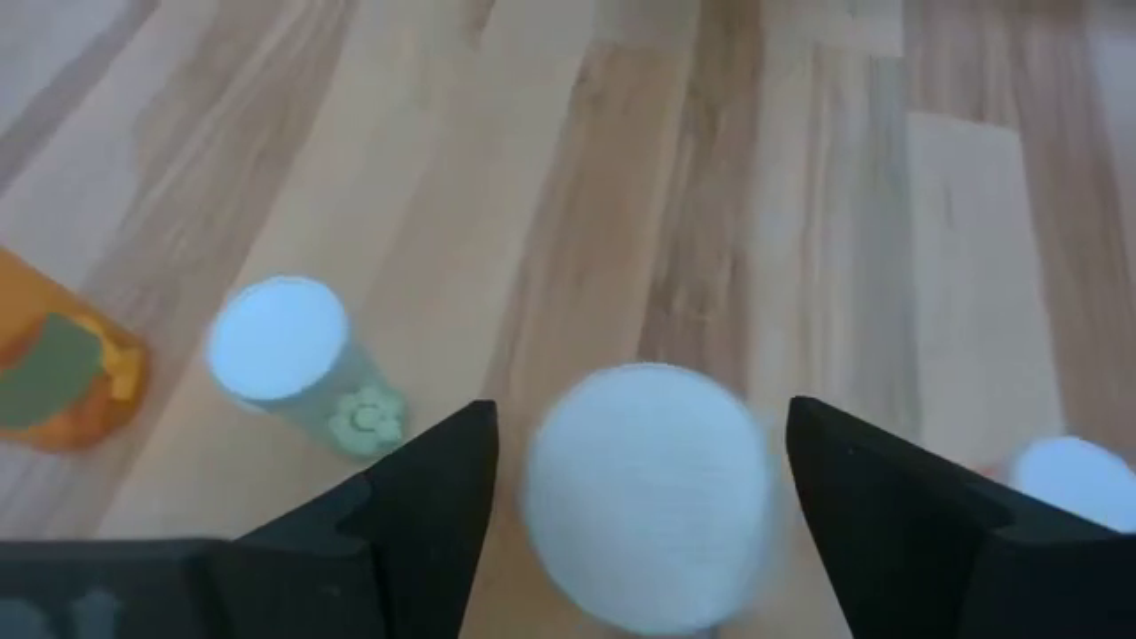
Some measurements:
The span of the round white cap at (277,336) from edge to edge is 2.6 cm.
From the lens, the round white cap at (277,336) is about 11.1 cm away.
